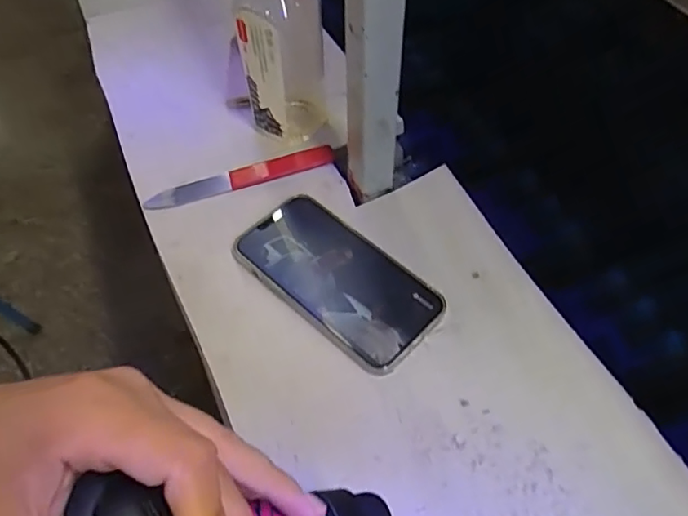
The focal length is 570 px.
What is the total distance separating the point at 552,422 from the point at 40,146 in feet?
5.249

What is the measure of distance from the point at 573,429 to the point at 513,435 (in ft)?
0.131

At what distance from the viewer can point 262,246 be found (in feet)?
1.470

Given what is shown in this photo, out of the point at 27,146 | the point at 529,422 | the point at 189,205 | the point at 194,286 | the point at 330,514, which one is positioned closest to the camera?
the point at 330,514

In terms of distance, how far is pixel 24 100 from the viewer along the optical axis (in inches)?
67.24

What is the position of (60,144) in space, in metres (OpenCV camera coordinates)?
(-0.768, -0.307, 1.576)

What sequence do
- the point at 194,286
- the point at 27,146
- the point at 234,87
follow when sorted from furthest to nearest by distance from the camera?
1. the point at 27,146
2. the point at 234,87
3. the point at 194,286

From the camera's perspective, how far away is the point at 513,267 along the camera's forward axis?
1.433 feet

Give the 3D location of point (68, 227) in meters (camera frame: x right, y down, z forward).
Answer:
(-0.683, -0.076, 1.438)

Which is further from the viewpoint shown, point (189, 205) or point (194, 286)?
point (189, 205)

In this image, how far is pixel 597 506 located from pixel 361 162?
0.294 metres

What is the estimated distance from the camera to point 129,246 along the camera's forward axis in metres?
1.412

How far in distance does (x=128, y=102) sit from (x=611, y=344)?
505 mm

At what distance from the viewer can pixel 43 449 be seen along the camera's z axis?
19.3cm

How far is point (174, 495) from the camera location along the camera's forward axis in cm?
20.0

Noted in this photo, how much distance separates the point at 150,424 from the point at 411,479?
203mm

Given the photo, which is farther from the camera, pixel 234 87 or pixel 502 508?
pixel 234 87

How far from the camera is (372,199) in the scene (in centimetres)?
48.5

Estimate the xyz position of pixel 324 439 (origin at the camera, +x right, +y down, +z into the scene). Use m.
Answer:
(-0.013, 0.118, 0.371)

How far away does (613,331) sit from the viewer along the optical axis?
48.6 cm

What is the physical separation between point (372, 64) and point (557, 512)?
0.308 m

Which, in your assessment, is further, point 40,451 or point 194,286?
point 194,286

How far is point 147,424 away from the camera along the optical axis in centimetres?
20.5
